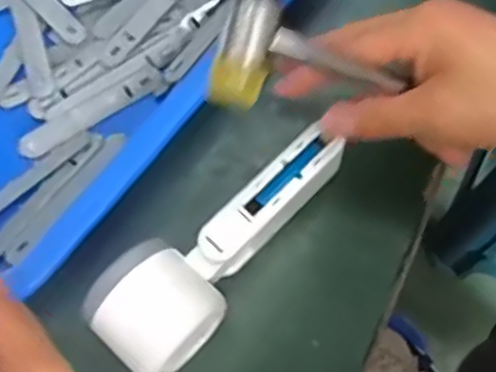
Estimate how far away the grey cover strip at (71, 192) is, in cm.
39.6
